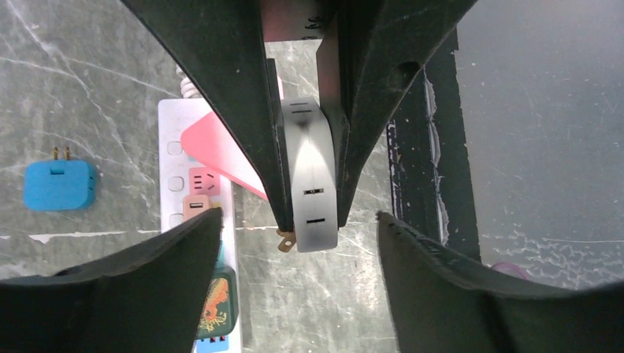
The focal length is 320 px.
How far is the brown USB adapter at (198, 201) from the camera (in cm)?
29.7
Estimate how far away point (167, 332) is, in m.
0.094
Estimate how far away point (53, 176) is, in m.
0.353
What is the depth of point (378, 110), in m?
0.089
